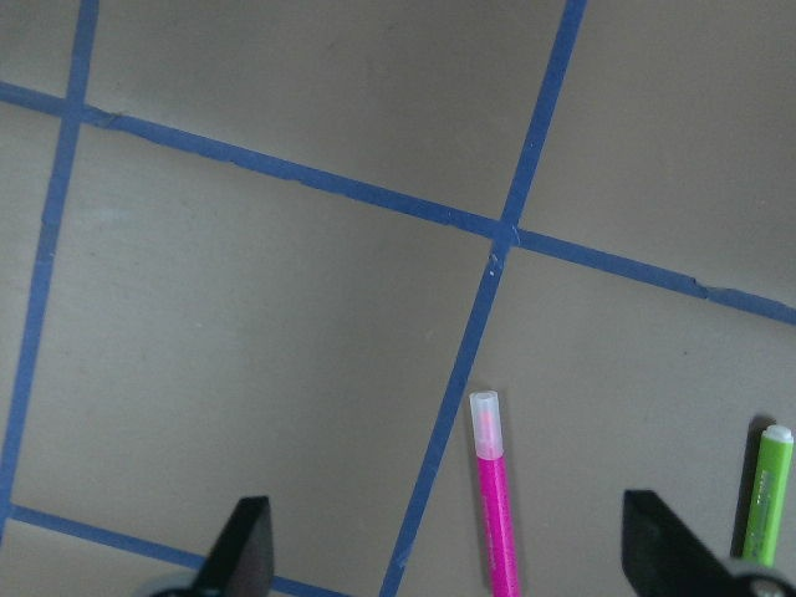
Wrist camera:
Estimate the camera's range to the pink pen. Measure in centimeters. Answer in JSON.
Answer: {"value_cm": 32}
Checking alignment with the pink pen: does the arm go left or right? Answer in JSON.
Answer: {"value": "right"}
